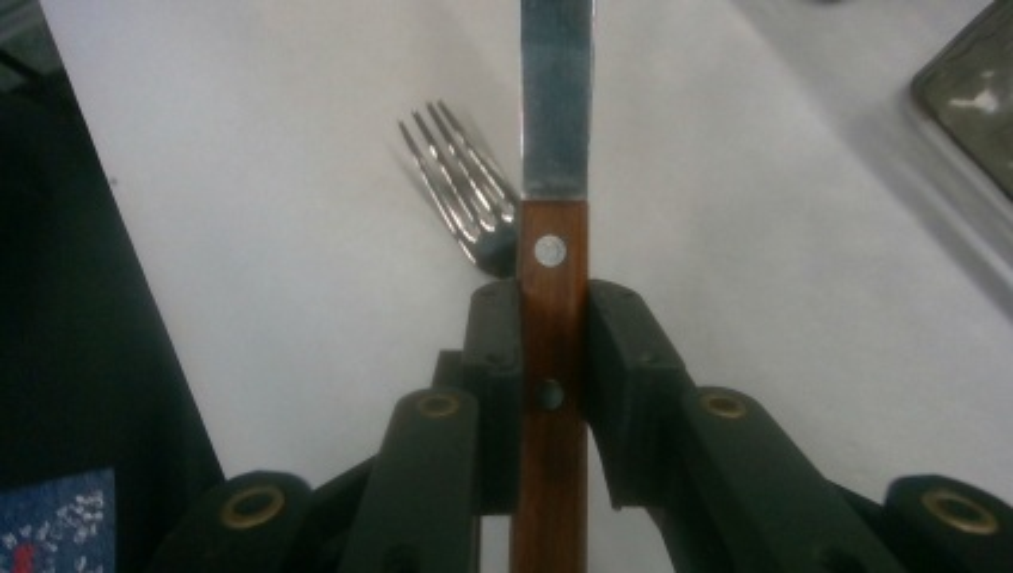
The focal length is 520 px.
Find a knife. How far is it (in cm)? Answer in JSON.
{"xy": [543, 483], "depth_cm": 8.8}
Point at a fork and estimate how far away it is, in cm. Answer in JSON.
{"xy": [474, 194], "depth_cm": 17.0}
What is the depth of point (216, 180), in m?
0.179
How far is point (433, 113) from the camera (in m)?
0.179
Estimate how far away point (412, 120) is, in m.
0.179
